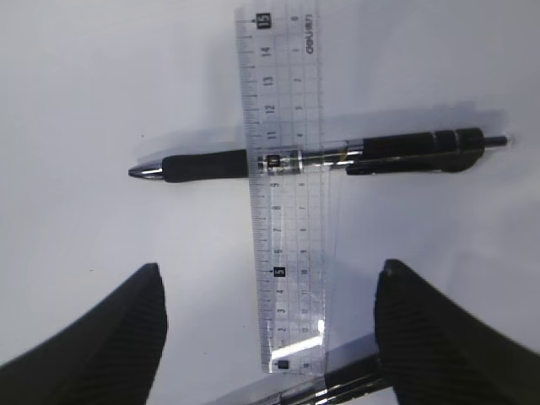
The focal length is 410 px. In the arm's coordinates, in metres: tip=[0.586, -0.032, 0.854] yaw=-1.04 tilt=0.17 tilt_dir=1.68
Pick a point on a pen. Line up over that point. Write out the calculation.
Pen: pixel (452, 151)
Where the gripper would land: (284, 206)
Error right in the image ≈ 0.061 m
Error up in the image ≈ 0.025 m
Image right, in the arm's axes = (cos(yaw), sin(yaw)) = (cos(-1.04), sin(-1.04)) = (0.506, -0.862)
Image up, in the arm's axes = (-sin(yaw), cos(yaw)) = (0.862, 0.506)
Move = error right × image right + error up × image up = 0.061 × (0.506, -0.862) + 0.025 × (0.862, 0.506) = (0.052, -0.040) m
Target = tip + move = (0.586, -0.032) + (0.052, -0.040) = (0.638, -0.072) m
Distance to move = √(0.052² + (-0.040)²) = 0.066 m
Already lined up (within 0.02 m)? 0.066 ≥ 0.02, so no
